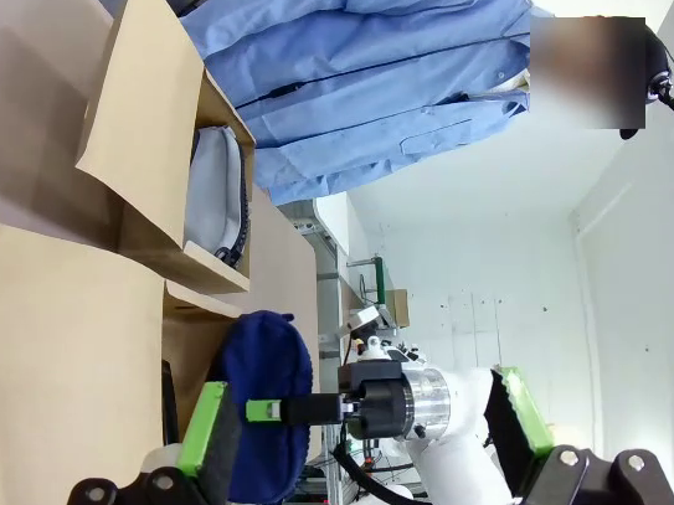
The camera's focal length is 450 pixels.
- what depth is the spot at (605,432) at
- around 294.0 cm
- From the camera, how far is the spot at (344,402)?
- around 45.7 cm
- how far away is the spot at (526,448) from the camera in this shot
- around 9.8 cm
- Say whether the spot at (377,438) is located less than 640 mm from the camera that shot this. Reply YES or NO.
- YES
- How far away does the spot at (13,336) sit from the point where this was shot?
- around 22.1 cm
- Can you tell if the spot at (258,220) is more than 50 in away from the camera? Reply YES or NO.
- NO
